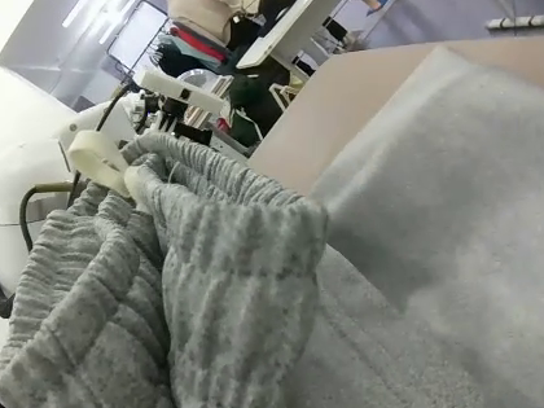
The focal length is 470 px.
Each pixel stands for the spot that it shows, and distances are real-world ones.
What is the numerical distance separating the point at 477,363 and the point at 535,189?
92 mm

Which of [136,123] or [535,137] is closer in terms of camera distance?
[535,137]

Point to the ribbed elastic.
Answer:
[204,305]

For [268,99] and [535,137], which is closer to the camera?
[535,137]

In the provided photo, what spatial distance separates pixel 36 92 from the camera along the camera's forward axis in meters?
3.67

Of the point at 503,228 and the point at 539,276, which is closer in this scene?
the point at 539,276

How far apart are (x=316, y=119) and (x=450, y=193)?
13.64 inches

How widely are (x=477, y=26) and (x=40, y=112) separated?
344.1 cm

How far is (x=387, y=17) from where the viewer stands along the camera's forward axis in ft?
12.48

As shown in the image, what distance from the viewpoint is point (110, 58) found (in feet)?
19.22

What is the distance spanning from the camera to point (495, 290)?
0.641ft

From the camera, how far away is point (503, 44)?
12.30 inches

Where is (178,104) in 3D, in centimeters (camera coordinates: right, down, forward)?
(-7.5, -8.2, 37.2)

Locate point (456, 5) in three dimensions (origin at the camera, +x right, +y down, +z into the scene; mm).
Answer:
(1197, -1306, 2716)

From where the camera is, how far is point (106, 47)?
5.79 meters

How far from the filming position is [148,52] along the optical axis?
4.04 meters

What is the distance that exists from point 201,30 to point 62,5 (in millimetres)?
1685

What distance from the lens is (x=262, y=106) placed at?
3.18 m
